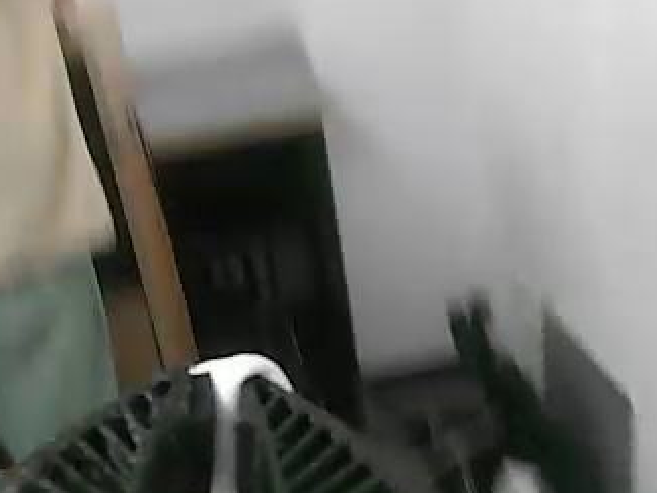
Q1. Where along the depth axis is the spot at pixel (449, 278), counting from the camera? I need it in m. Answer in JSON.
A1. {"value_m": 1.74}

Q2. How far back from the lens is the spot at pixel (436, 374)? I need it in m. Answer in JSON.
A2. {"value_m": 1.73}

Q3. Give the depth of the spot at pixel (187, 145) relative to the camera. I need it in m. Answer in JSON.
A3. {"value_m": 1.37}

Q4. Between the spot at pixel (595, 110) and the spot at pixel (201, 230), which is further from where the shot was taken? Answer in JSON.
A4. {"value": "spot at pixel (201, 230)"}

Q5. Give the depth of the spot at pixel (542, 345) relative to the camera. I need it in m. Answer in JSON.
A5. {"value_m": 1.41}

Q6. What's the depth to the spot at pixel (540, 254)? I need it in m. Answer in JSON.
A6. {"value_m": 1.37}

